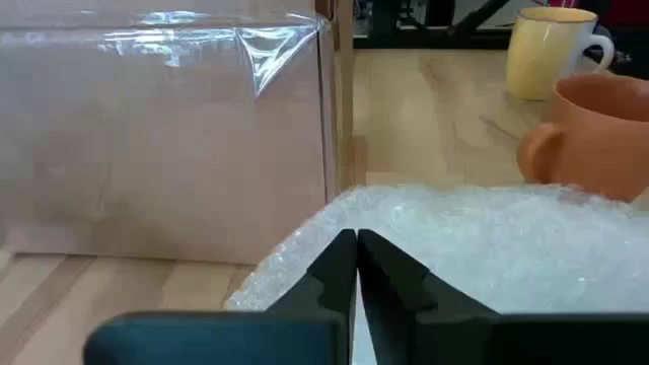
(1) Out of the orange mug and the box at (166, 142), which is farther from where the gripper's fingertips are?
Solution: The orange mug.
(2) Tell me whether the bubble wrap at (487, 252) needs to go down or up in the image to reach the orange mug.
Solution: Up.
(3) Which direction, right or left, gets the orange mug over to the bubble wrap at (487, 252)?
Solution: Left.
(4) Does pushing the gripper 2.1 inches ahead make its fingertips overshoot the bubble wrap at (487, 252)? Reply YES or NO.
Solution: NO.
